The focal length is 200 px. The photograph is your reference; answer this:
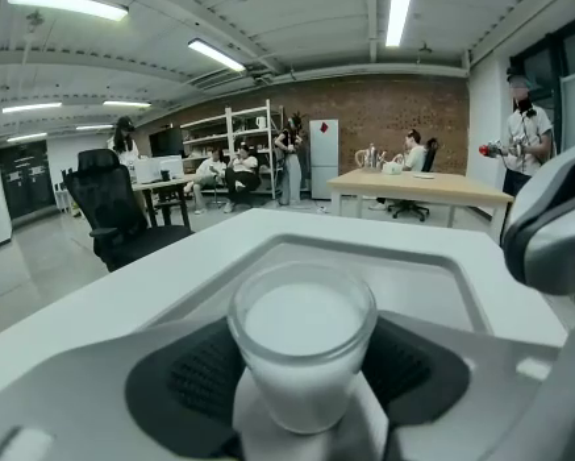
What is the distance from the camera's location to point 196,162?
4550mm

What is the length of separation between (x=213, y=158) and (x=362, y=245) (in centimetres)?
361.8

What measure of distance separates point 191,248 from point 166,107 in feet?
20.966

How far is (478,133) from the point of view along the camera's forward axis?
218.9cm

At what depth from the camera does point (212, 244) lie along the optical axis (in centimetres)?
34.4

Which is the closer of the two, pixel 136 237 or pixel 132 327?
pixel 132 327

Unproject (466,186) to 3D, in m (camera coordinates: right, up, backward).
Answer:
(0.965, 0.228, -0.815)

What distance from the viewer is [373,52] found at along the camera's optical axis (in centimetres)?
223.3

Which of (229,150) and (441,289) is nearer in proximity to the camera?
(441,289)

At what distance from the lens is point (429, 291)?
16.2 centimetres

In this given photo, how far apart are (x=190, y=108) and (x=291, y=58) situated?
121.28 inches

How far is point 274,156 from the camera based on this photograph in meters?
3.480

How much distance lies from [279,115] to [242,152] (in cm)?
109.8

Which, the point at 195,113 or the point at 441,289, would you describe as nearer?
the point at 441,289

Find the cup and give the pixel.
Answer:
[303, 335]

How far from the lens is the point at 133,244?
3.492 feet

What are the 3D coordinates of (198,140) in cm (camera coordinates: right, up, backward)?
(-204.4, 199.8, -404.9)

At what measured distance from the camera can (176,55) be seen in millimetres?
2418
